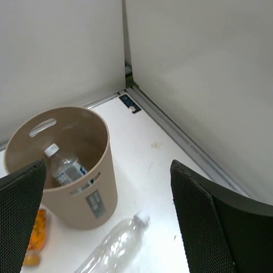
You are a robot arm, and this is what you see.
left or right of the gripper, the bin located at (64, 167)?
left
How far is the bin located at (64, 167) beyond where the jaws currently end, along the gripper axis in centimeters? Just the number.
17.6
